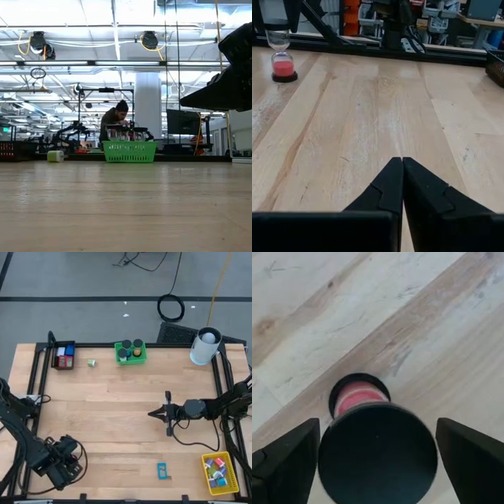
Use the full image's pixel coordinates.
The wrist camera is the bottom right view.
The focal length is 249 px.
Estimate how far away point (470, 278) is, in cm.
17.9
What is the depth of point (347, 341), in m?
0.18
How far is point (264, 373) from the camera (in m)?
0.18
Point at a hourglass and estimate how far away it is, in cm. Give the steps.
Pixel: (375, 449)
Endpoints: (334, 418), (418, 500)
Size in pixels = √((418 − 334)² + (500 − 418)²) = 117 px
Actual size ≈ 4.9 cm
Depth = focal length × actual size ÷ size in pixels = 249 × 4.9 ÷ 117 = 10.4 cm
